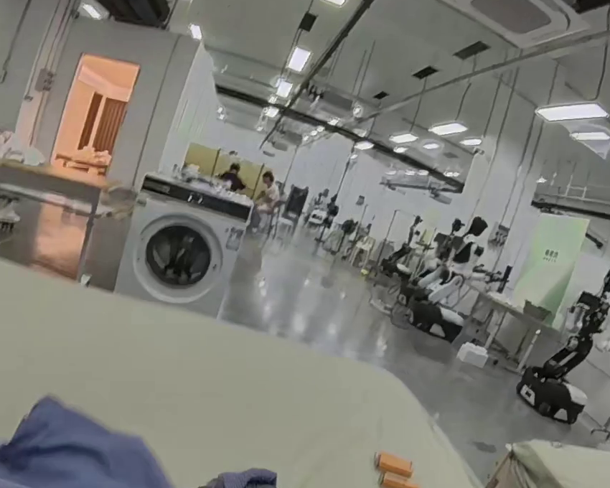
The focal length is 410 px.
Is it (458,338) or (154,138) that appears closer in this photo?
(458,338)

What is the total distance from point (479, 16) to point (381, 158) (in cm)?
486.6

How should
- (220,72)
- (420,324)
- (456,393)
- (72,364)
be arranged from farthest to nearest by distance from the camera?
1. (220,72)
2. (420,324)
3. (456,393)
4. (72,364)

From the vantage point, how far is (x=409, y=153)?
8.33m

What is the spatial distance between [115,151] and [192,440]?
6.80m

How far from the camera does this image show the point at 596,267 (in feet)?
13.97

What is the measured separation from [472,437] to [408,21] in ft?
24.95

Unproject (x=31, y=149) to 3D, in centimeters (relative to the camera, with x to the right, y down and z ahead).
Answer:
(-150.3, -59.6, 193.3)

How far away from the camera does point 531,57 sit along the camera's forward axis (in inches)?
199.00

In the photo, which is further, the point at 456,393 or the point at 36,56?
the point at 36,56

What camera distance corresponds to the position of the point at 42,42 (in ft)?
16.90

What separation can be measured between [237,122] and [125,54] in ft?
8.84

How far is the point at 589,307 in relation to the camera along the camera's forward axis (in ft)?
11.30

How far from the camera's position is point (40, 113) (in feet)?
19.12

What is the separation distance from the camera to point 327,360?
107.3 centimetres

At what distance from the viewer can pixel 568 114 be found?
4.61 metres

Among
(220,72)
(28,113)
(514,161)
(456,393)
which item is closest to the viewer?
(456,393)

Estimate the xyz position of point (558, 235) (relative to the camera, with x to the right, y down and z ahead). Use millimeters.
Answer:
(3368, -229, 4829)

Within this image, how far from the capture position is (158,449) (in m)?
0.49

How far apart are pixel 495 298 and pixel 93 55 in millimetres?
7170

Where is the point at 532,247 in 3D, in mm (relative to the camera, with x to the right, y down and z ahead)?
(3235, -61, 5296)

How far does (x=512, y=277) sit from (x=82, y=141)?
317.82 inches
